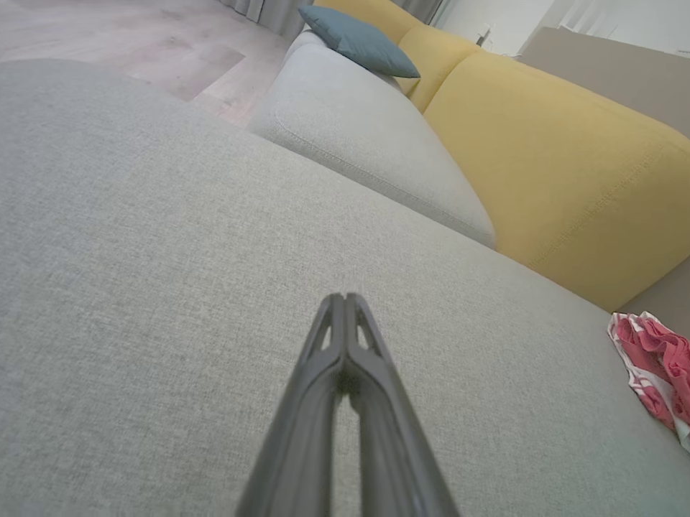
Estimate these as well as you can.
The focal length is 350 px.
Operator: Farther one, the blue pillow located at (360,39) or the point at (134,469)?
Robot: blue pillow located at (360,39)
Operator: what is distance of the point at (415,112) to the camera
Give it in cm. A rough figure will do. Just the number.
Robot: 129
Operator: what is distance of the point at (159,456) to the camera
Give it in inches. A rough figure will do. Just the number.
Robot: 6
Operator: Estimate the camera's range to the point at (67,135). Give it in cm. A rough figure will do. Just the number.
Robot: 26
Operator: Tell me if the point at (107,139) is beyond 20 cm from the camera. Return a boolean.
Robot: True
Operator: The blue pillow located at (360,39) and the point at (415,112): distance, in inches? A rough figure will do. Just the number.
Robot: 22
